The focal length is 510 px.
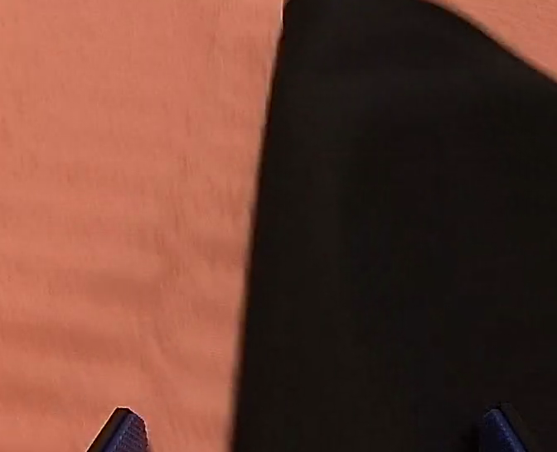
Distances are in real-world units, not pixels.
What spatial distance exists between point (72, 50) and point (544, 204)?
0.581 feet

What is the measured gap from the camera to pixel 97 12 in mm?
171

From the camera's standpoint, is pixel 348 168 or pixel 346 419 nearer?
pixel 346 419

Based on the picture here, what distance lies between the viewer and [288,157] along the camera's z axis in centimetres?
15.5

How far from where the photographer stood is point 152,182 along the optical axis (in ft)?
0.466

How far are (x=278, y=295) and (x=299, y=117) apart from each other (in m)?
0.062

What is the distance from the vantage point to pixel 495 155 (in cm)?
17.7

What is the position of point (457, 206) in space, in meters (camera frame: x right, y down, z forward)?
(0.058, -0.007, 0.159)

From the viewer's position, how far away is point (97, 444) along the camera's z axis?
9.1 centimetres

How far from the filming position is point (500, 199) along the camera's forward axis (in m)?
0.166

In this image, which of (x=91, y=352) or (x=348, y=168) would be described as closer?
(x=91, y=352)

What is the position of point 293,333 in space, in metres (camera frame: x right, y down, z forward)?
(0.004, 0.027, 0.127)

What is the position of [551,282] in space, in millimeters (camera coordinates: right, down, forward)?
(92, 18, 155)

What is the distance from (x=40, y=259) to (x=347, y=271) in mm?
82

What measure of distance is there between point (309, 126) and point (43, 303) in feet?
0.314

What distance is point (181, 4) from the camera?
183 millimetres

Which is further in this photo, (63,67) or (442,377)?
(63,67)

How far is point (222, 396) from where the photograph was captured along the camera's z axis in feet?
0.388

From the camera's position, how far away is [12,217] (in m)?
0.126

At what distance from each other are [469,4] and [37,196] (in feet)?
0.755

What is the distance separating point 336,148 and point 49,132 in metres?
0.088
